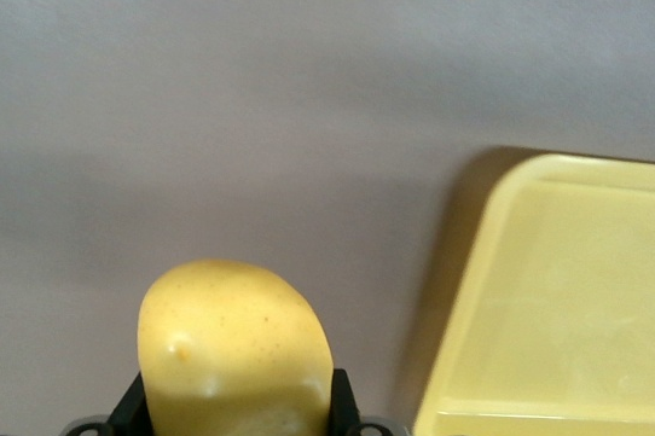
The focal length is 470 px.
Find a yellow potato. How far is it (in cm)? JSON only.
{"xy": [237, 362], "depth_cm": 11.8}
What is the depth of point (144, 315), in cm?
13.0
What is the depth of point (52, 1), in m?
0.255
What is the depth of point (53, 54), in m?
0.266
